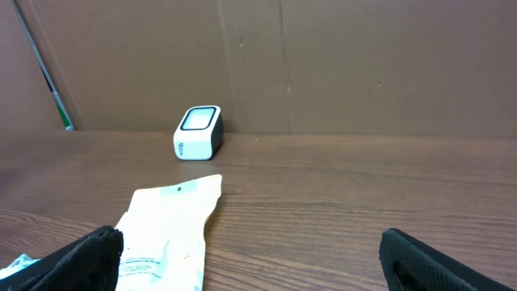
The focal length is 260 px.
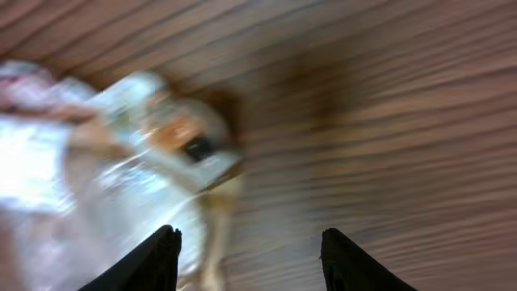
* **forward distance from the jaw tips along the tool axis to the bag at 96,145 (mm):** 49
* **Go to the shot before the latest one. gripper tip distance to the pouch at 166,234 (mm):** 283
